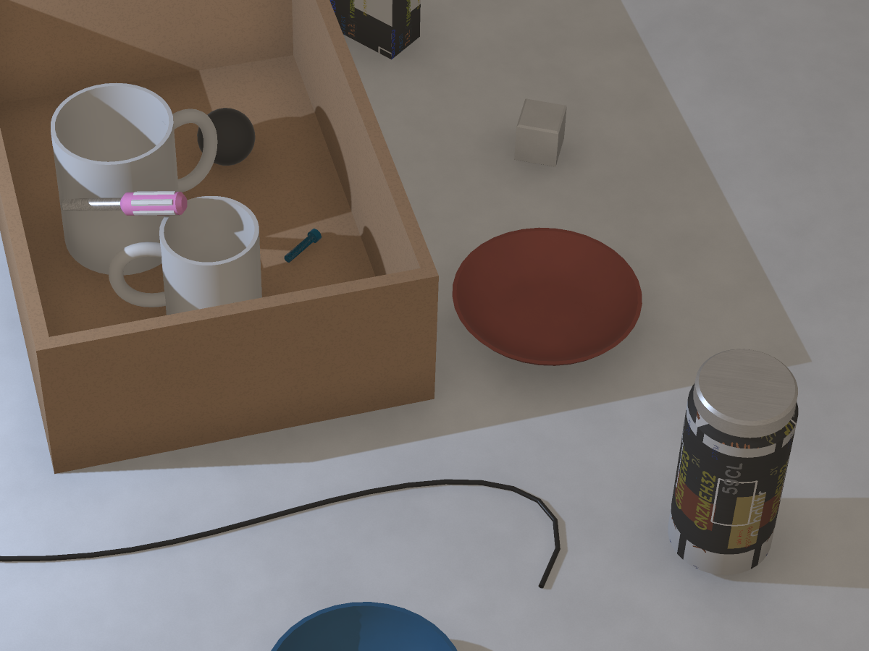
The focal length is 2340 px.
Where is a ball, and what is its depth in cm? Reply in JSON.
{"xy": [230, 136], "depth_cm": 171.0}
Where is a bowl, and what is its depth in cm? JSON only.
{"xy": [547, 296], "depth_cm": 165.5}
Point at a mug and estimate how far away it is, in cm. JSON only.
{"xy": [198, 241], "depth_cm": 162.1}
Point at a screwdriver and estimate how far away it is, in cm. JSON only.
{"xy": [133, 203], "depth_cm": 157.6}
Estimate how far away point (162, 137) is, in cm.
165.3
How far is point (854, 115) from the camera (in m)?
1.80
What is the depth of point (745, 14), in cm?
188.1
